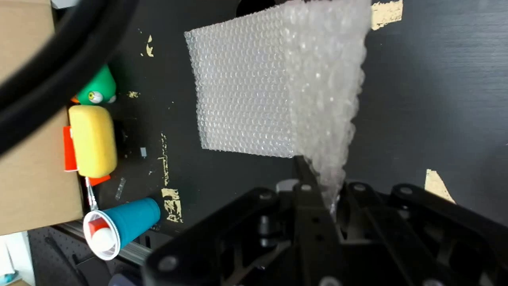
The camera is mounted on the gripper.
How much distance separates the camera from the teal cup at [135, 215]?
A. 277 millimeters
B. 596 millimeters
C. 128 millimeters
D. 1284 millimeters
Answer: B
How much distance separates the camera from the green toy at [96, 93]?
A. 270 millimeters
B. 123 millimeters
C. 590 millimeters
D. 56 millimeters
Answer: C
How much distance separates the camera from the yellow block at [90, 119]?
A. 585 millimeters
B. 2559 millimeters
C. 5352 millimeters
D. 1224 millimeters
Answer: A
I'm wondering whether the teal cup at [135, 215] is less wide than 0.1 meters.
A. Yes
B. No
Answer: A
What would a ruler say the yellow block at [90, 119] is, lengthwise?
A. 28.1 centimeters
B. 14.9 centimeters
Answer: B
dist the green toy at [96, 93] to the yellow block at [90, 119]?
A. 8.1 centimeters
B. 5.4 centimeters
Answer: B
